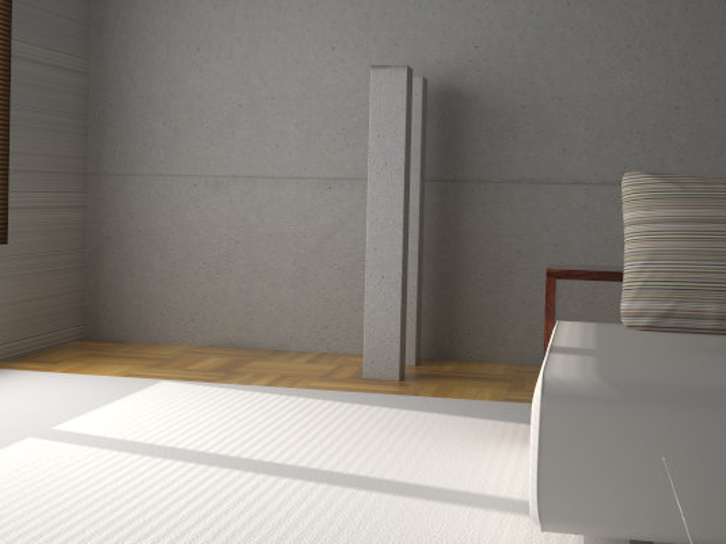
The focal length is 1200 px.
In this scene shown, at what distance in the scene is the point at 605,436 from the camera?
3.29 metres

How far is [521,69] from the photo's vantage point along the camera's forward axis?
7.20m

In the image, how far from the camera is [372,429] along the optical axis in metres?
5.14

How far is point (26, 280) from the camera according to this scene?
22.9 ft

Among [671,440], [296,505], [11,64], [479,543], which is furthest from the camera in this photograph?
[11,64]

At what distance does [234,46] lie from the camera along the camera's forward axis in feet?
24.7

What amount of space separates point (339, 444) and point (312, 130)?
308 centimetres

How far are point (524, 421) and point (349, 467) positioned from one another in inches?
50.9

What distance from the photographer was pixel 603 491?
3.30 meters

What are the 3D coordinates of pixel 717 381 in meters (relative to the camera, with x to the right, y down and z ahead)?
(0.95, 0.29, 3.31)

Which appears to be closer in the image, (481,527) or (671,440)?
(671,440)

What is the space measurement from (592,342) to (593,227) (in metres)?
3.18

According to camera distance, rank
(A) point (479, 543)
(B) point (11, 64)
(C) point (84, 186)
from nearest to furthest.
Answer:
(A) point (479, 543) → (B) point (11, 64) → (C) point (84, 186)

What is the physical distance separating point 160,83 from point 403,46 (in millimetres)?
1589

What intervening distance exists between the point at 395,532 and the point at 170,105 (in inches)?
182

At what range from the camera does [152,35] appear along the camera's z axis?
7618 mm

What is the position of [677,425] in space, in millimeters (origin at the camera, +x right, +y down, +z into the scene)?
(828, 403, 3249)

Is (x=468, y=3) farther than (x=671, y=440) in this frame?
Yes

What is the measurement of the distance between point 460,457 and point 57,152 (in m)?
3.78

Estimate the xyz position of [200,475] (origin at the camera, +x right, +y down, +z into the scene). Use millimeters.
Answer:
(-572, 711, 4207)

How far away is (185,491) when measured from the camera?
3.98 metres

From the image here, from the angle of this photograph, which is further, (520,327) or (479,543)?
(520,327)

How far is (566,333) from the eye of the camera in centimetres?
436
